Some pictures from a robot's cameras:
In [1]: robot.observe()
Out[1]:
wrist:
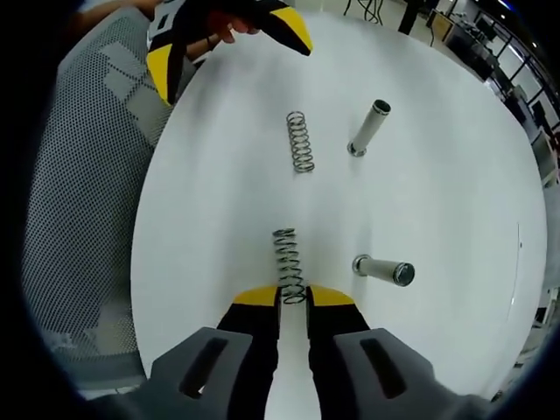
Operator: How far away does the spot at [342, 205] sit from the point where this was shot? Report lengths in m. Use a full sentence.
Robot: From where the picture was taken, the spot at [342, 205] is about 0.133 m away.
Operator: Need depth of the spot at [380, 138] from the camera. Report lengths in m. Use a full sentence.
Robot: The spot at [380, 138] lies at roughly 0.147 m from the camera.
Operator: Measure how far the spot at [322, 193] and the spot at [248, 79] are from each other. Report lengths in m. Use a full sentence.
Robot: Between the spot at [322, 193] and the spot at [248, 79], the distance is 0.156 m.
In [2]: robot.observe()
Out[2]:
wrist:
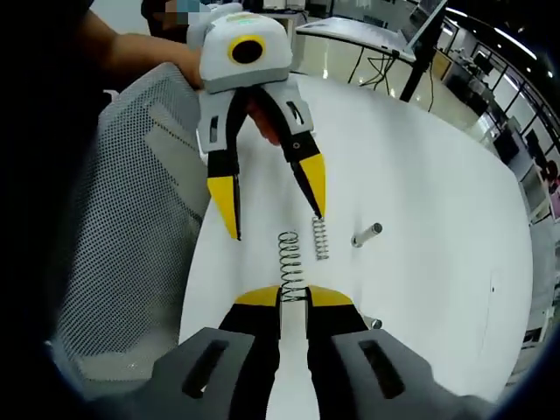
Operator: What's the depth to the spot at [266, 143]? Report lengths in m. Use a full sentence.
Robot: Along the camera's viewing axis, the spot at [266, 143] is 0.284 m out.
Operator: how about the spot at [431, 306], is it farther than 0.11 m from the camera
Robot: yes
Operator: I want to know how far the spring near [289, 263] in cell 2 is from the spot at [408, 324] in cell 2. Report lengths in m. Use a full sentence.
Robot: Between the spring near [289, 263] in cell 2 and the spot at [408, 324] in cell 2, the distance is 0.187 m.
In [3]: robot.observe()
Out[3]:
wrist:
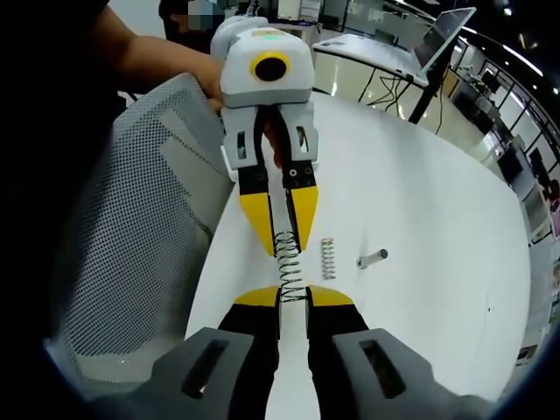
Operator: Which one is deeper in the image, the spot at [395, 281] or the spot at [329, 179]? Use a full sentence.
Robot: Between the spot at [329, 179] and the spot at [395, 281], the one lying at greater depth is the spot at [329, 179].
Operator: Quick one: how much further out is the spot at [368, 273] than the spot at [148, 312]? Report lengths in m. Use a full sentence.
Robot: The difference in camera distance, the spot at [368, 273] minus the spot at [148, 312], is 0.069 m.
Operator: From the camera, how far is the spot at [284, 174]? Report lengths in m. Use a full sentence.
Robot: The camera's distance to the spot at [284, 174] comes out to 0.143 m.
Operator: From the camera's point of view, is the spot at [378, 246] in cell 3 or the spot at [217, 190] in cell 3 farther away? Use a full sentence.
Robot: Of the pair the spot at [217, 190] in cell 3 and the spot at [378, 246] in cell 3, the one farther out is the spot at [217, 190] in cell 3.
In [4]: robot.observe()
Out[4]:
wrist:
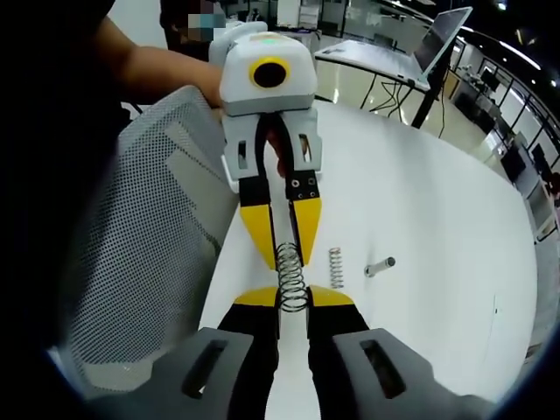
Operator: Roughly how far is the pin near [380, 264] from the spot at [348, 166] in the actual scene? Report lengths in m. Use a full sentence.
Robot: From the pin near [380, 264] to the spot at [348, 166] it is 0.188 m.
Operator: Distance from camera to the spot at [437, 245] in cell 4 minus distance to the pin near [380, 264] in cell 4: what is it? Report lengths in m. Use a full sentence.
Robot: The distance from the camera to the spot at [437, 245] in cell 4 exceeds that to the pin near [380, 264] in cell 4 by 0.054 m.
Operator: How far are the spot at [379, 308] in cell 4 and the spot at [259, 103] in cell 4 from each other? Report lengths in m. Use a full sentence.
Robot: The actual distance between the spot at [379, 308] in cell 4 and the spot at [259, 103] in cell 4 is close to 0.263 m.
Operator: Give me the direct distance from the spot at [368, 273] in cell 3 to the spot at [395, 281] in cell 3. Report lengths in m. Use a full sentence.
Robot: From the spot at [368, 273] in cell 3 to the spot at [395, 281] in cell 3 it is 0.047 m.
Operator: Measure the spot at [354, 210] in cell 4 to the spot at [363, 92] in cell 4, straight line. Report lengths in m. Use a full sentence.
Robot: distance from the spot at [354, 210] in cell 4 to the spot at [363, 92] in cell 4 is roughly 2.321 m
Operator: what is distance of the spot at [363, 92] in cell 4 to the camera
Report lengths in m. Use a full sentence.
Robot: The distance between the lens and the spot at [363, 92] in cell 4 is 1.857 m.
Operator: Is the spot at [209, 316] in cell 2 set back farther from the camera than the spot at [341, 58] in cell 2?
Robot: no
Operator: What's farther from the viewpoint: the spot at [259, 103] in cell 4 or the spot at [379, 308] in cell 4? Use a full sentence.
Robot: Comparing the spot at [259, 103] in cell 4 with the spot at [379, 308] in cell 4, the object at greater depth is the spot at [379, 308] in cell 4.
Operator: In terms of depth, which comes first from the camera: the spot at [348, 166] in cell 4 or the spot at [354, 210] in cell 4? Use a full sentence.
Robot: Measured from the camera, the closer of the spot at [348, 166] in cell 4 and the spot at [354, 210] in cell 4 is the spot at [354, 210] in cell 4.
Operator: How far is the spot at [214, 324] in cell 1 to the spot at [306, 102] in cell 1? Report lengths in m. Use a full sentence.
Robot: Going straight from the spot at [214, 324] in cell 1 to the spot at [306, 102] in cell 1 covers 0.209 m.
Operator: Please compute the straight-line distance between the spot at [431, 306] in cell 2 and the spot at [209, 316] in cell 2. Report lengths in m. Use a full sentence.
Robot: Measured in 3D, the distance from the spot at [431, 306] in cell 2 to the spot at [209, 316] in cell 2 is 0.301 m.
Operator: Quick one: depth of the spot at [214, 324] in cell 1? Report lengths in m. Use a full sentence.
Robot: Relative to the camera, the spot at [214, 324] in cell 1 sits at a depth of 0.113 m.
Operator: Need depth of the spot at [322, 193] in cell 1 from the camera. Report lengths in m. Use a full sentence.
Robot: The depth of the spot at [322, 193] in cell 1 is 0.135 m.
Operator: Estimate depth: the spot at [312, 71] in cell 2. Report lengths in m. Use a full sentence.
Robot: The distance between the lens and the spot at [312, 71] in cell 2 is 1.759 m.
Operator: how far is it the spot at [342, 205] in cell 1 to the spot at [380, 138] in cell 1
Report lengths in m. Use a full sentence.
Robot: The straight-line distance between the spot at [342, 205] in cell 1 and the spot at [380, 138] in cell 1 is 0.078 m.
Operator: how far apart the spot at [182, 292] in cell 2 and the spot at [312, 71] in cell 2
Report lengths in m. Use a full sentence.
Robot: The segment joining the spot at [182, 292] in cell 2 and the spot at [312, 71] in cell 2 has a length of 2.373 m.
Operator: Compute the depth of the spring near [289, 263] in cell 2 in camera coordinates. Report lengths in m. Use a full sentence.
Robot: The spring near [289, 263] in cell 2 appears at a camera distance of 0.208 m.
